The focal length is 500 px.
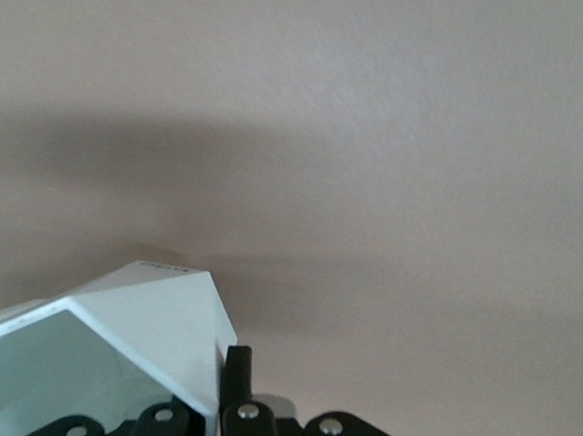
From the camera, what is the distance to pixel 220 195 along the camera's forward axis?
0.237m

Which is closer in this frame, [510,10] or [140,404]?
[140,404]

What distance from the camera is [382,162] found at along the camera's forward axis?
0.785 feet

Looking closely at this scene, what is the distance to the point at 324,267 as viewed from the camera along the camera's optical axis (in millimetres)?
248

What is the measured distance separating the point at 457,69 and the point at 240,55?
0.101 meters

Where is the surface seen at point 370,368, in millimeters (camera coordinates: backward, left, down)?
(-260, -40, 76)

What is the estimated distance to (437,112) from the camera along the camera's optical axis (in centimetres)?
23.6

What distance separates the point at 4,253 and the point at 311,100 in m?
0.167

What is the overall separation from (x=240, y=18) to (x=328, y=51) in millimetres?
43

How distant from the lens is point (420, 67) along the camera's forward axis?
0.232 m

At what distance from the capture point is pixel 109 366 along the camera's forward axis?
189mm

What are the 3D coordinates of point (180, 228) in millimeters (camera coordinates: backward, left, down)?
(-239, 54, 5)

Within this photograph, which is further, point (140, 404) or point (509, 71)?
point (509, 71)

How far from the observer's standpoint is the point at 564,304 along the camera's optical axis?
0.854 feet

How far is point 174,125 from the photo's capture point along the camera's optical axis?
22.8cm

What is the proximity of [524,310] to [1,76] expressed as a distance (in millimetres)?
278

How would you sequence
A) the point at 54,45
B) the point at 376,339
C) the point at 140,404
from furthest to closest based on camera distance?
the point at 376,339 → the point at 54,45 → the point at 140,404

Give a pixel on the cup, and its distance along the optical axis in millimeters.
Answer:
(55, 377), 173 millimeters
